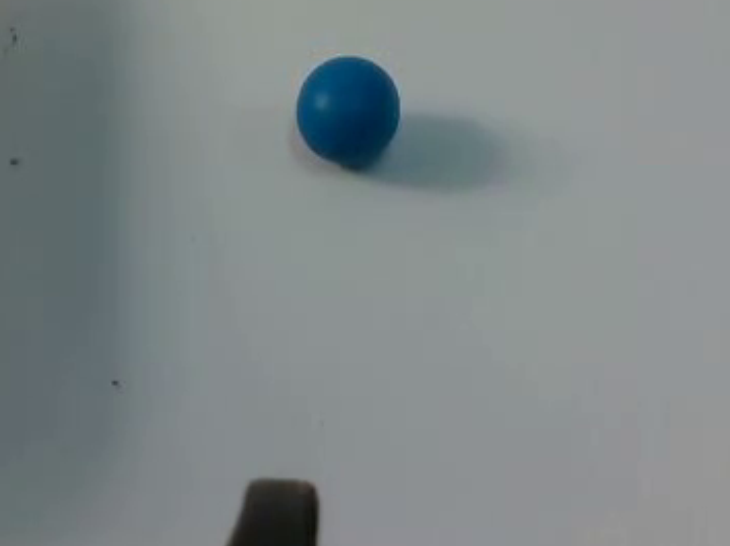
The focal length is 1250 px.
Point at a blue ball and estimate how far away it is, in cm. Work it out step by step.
Position in the image: (349, 95)
Opposite edges: (324, 158), (372, 62)
Apparent size = sqrt((372 - 324)^2 + (158 - 62)^2) = 107 px
True size: about 4.1 cm
Distance from the camera = focal length * true size / apparent size = 1250 * 4.1 / 107 = 47.9 cm
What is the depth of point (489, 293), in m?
0.462
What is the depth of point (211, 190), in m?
0.491
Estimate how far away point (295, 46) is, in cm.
54.5
